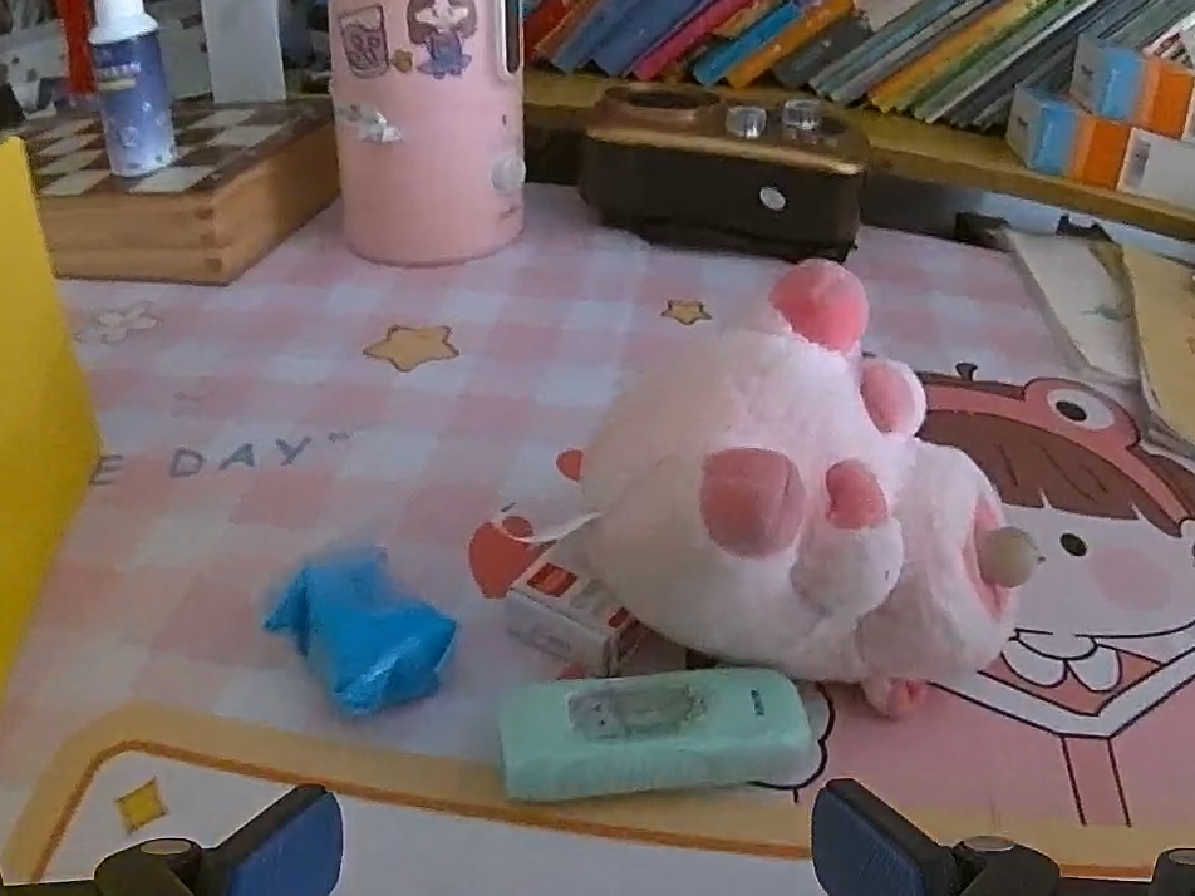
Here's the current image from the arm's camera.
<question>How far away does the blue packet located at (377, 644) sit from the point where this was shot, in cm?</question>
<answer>20.3 cm.</answer>
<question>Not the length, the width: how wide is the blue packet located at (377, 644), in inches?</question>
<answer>1.1 in.</answer>
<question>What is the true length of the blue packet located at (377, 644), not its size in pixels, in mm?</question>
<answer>42 mm.</answer>
